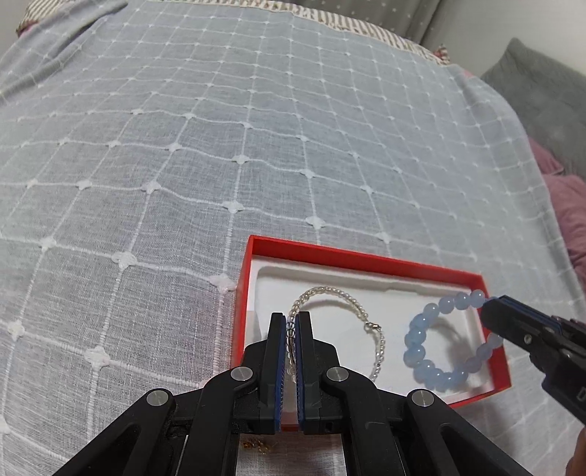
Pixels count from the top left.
Input: Identify the one closer to the camera: the spot at [314, 205] or the spot at [251, 81].
Output: The spot at [314, 205].
Input: Which of the spot at [80, 270] and the spot at [462, 185] is at the greater distance from the camera?
Output: The spot at [462, 185].
Input: Would you say the spot at [517, 245] or the spot at [345, 332] is farther from the camera?
Output: The spot at [517, 245].
Input: Quick one: depth of the spot at [109, 279]? No need to be exact.
Output: 13 cm.
Input: Estimate how far the spot at [462, 185] lies from the spot at [345, 332] in the physical scene. No need to be exact.
Output: 34 cm.
Input: how far between the spot at [109, 279] and the spot at [251, 81]
No need to be exact.
Output: 35 cm.
